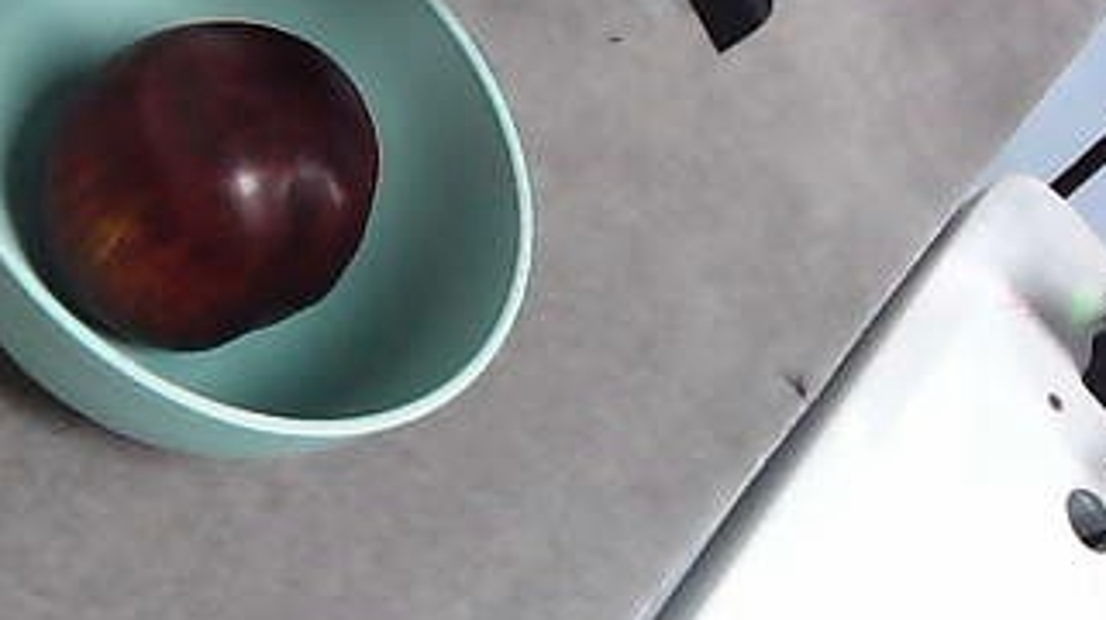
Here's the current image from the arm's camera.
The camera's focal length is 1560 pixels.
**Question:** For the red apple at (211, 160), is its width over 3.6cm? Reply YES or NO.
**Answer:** YES

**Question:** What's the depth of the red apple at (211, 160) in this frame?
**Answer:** 0.277m

